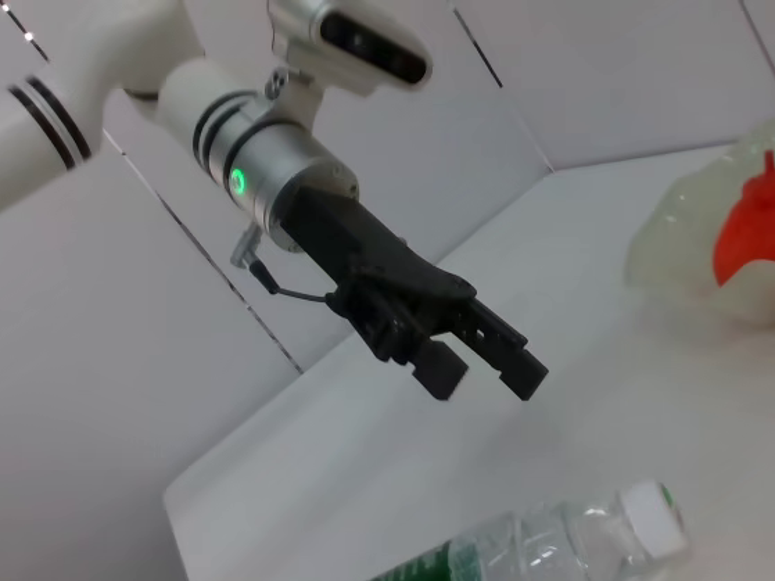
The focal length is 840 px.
> What's the white cap at (652, 513)'s width?
[A] 0.4 in [B] 0.2 in [C] 0.8 in
C
